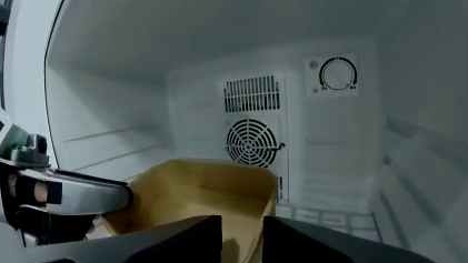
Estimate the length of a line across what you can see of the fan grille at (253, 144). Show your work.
Actual size ≈ 8.2 cm
Edges: (229, 128), (274, 159)
Size in the image = √((274 - 229)² + (159 - 128)²) = 55 px
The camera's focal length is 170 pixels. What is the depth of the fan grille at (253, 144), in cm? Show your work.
Distance from the camera = focal length × actual size / size in the image = 170 × 8.2 / 55 = 25.3 cm
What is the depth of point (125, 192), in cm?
13.6
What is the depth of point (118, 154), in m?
0.229
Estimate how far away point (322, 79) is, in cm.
19.2
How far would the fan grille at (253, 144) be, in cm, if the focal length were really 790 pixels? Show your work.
Distance from the camera = focal length × actual size / size in the image = 790 × 8.2 / 55 = 117.8 cm
